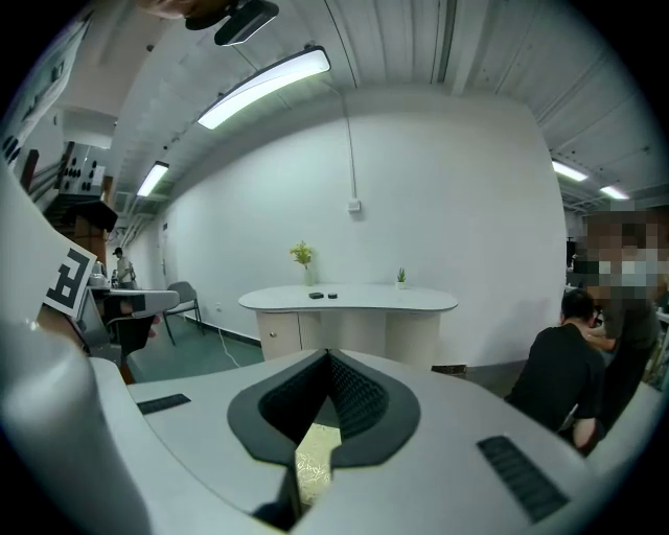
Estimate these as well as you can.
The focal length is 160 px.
Which one is closer up, the spot at (359, 255) or the spot at (370, 289)? Answer in a sentence.
Between the spot at (359, 255) and the spot at (370, 289), the one that comes first in depth is the spot at (370, 289).
Can you tell how far the dressing table at pixel (344, 301) is from the camera? Answer in a sentence.
In camera coordinates, the dressing table at pixel (344, 301) has a depth of 2.5 feet.
How far from the camera would you say the spot at (200, 175) is? Answer in a sentence.
Measured from the camera, the spot at (200, 175) is 5.6 feet away.
how far away is the dressing table at pixel (344, 301) from the spot at (359, 255)
Answer in a sentence.
Measured in 3D, the distance from the spot at (359, 255) to the dressing table at pixel (344, 301) is 1.6 feet.
